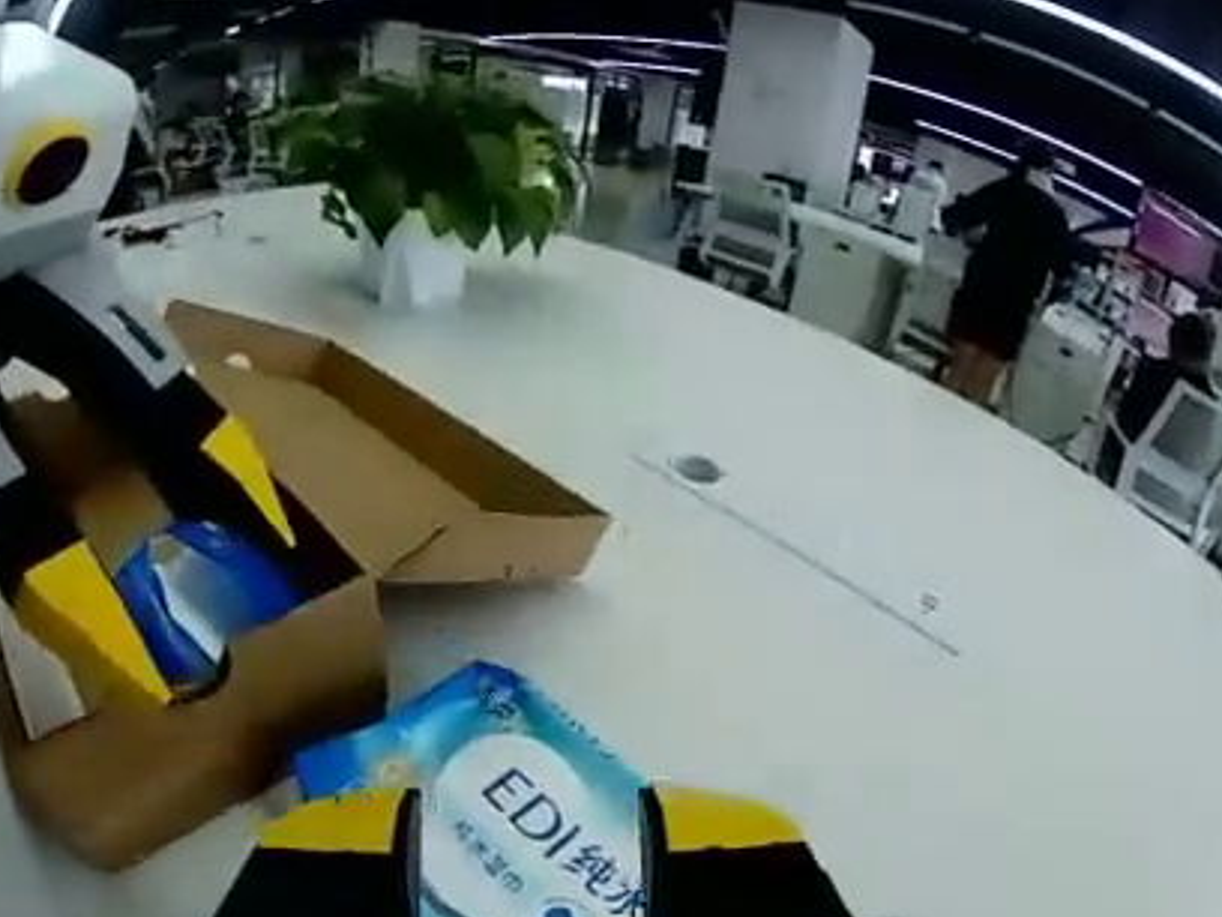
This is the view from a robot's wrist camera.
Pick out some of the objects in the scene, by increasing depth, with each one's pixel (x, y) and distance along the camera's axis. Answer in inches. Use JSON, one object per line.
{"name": "green potted plant", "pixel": [420, 175], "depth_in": 23.9}
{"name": "white office chair", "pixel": [917, 343], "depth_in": 98.4}
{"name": "white cabinet", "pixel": [849, 289], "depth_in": 102.1}
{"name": "white office chair", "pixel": [747, 244], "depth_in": 115.5}

